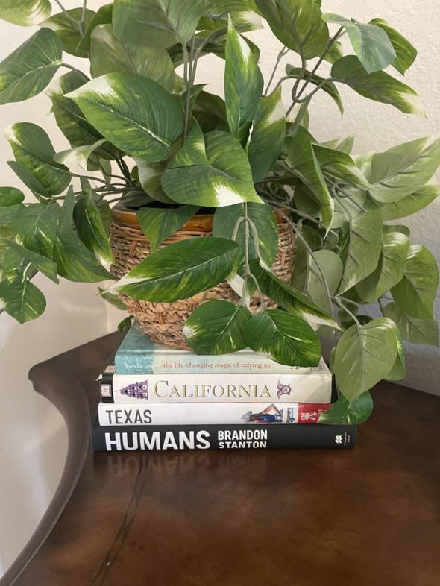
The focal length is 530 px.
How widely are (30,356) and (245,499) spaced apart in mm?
638

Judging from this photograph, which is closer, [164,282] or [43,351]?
[164,282]

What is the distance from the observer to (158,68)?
48 centimetres

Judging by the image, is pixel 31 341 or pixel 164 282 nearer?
pixel 164 282

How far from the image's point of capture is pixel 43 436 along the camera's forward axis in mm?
1096

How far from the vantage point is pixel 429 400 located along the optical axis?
74cm

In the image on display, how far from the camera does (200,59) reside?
97cm

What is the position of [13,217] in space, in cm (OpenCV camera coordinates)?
(-18, -7, 46)

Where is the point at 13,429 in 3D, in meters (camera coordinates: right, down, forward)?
(-0.39, 0.26, 1.01)

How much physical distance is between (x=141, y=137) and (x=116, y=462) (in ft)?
1.14

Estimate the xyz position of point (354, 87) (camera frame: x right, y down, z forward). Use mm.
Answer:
(134, -204, 526)

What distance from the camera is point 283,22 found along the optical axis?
460 mm

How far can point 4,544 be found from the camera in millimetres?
1030

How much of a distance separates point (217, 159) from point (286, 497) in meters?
0.33

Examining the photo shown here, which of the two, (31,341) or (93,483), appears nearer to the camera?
(93,483)

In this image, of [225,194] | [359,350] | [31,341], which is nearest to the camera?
[225,194]

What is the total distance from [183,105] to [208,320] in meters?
0.22

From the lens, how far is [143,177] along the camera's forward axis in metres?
0.48

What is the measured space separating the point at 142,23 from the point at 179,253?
0.59 feet

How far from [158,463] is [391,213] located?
38cm

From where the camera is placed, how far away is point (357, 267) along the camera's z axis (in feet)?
1.76

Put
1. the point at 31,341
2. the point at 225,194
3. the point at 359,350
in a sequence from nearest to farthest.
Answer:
1. the point at 225,194
2. the point at 359,350
3. the point at 31,341

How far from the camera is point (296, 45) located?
1.61 ft
